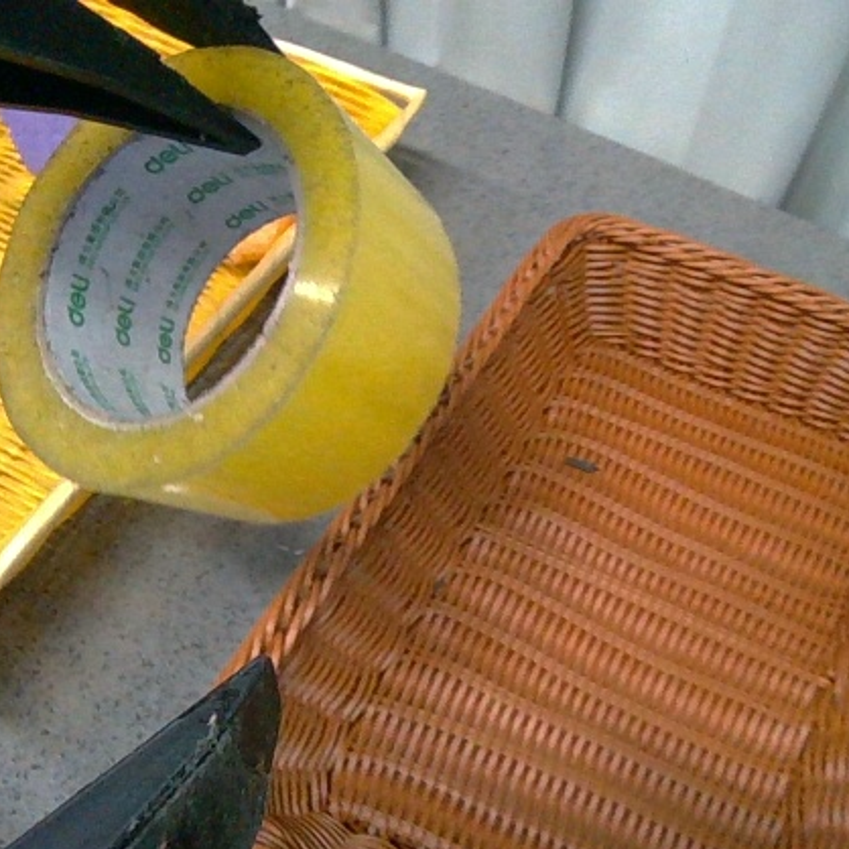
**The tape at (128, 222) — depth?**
It's 21.7 cm away.

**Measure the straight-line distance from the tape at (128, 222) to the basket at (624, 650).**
Approximately 24.1 cm.

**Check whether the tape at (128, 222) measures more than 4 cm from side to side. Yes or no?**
yes

